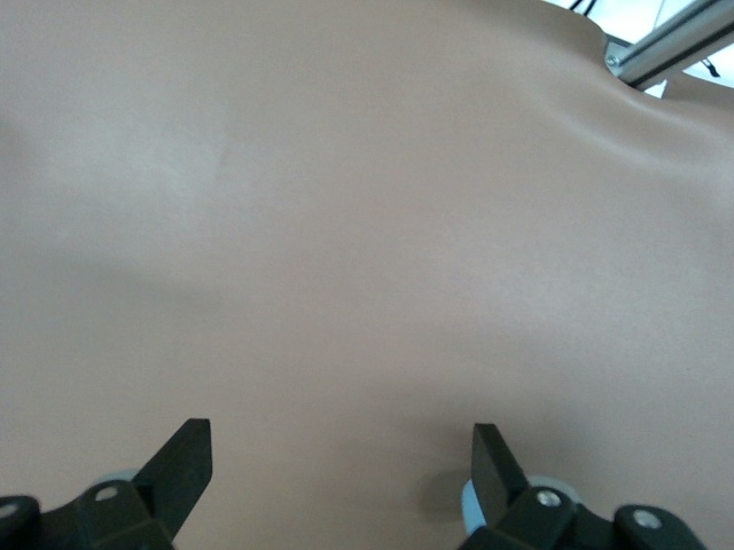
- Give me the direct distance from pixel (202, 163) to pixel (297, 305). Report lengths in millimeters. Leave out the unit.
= 190
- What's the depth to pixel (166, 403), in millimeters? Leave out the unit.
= 506
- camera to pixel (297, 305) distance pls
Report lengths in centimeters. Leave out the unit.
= 50.7
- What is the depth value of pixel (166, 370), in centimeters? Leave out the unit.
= 50.4
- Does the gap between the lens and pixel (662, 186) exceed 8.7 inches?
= yes
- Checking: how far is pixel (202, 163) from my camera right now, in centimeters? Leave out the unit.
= 49.1
